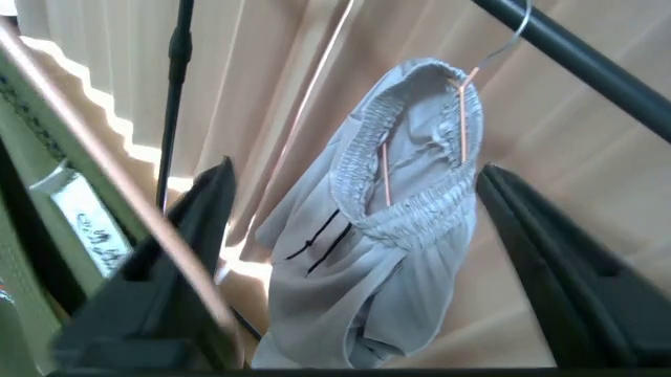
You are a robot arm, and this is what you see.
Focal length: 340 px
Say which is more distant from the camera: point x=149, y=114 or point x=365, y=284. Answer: point x=149, y=114
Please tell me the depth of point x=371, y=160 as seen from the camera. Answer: 479 millimetres
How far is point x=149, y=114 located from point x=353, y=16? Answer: 926 millimetres
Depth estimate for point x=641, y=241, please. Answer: 561 millimetres
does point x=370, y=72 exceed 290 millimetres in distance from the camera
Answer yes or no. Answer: yes
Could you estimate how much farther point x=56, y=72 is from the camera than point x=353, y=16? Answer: 798 millimetres
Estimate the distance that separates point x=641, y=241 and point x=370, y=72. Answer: 558 millimetres
